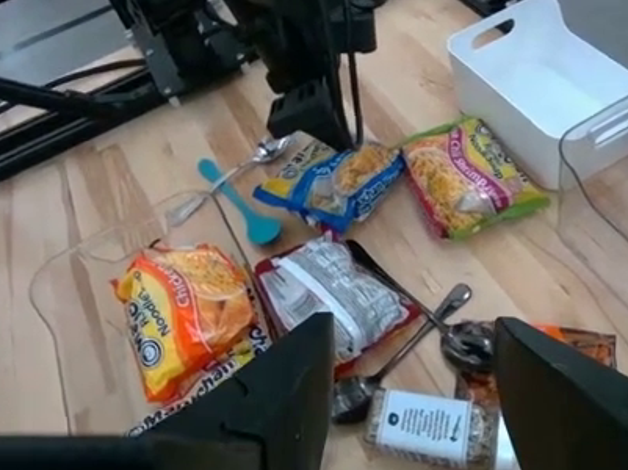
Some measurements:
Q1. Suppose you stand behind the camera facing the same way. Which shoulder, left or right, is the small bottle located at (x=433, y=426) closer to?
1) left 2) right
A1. 2)

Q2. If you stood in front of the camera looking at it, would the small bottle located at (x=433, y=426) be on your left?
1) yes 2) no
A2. 1)

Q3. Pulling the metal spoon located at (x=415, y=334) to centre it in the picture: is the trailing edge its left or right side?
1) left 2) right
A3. 2)

